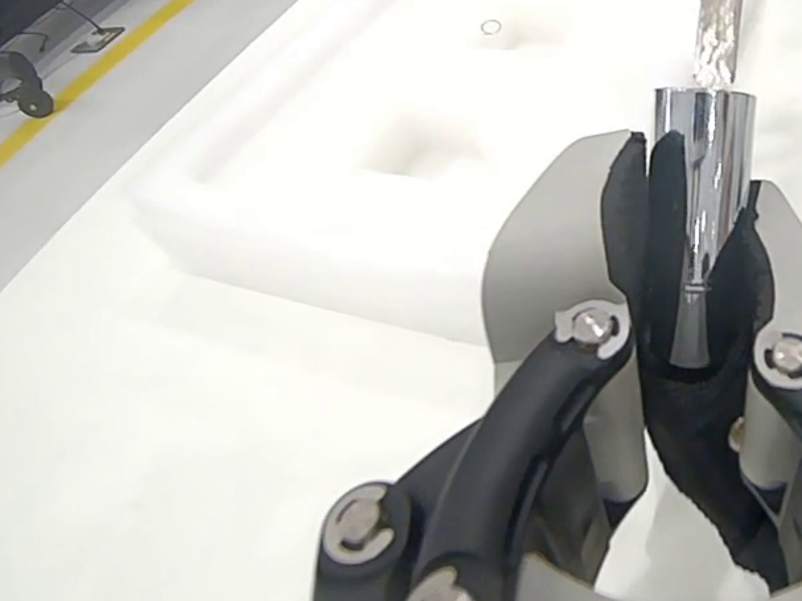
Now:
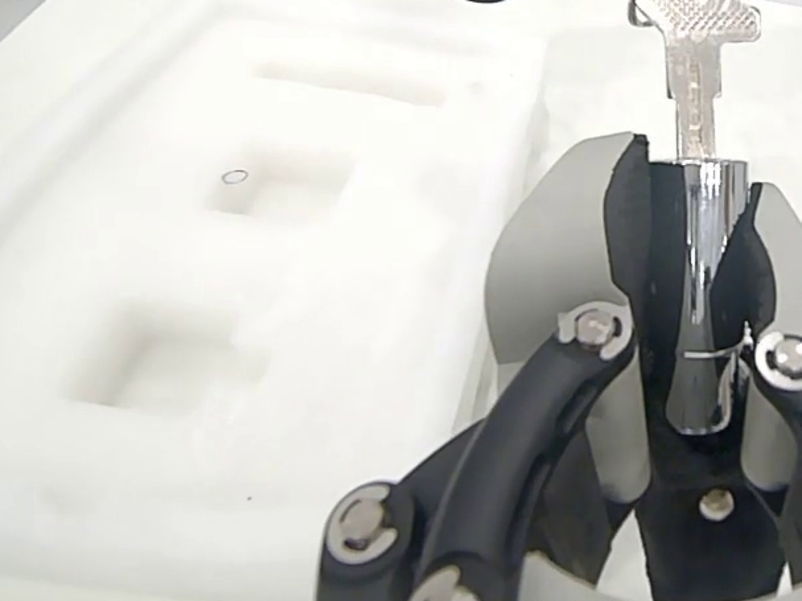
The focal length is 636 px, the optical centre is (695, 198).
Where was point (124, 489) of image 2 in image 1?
[382, 225]
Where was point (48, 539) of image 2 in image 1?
[323, 254]
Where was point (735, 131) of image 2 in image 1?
out of view
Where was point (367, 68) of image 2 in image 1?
out of view
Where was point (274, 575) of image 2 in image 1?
[479, 293]
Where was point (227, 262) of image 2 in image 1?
[479, 83]
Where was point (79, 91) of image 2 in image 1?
out of view
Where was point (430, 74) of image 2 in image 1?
out of view
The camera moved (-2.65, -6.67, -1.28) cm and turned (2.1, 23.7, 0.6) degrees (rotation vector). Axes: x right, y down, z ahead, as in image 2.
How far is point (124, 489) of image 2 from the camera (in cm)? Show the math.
Same point in image 1: (382, 225)
Lens distortion: too large to triangulate
Estimated depth: about 17.4 cm
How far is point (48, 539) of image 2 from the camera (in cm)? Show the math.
Same point in image 1: (323, 254)
Lens distortion: too large to triangulate
Estimated depth: about 16.0 cm
